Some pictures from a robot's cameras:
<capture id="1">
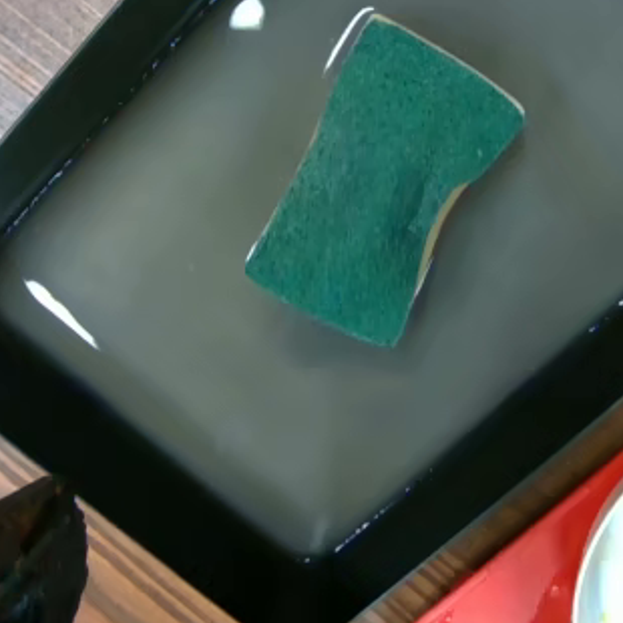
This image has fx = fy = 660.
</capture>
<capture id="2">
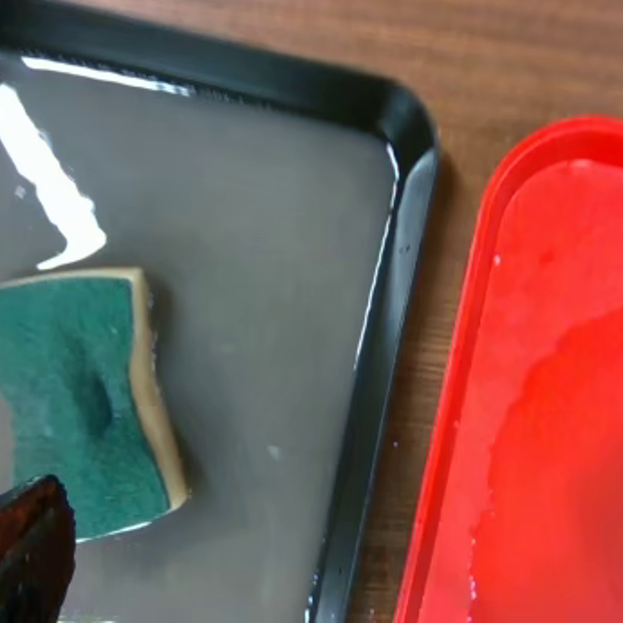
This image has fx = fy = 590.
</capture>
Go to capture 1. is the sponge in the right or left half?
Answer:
right
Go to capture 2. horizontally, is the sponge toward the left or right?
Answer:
left
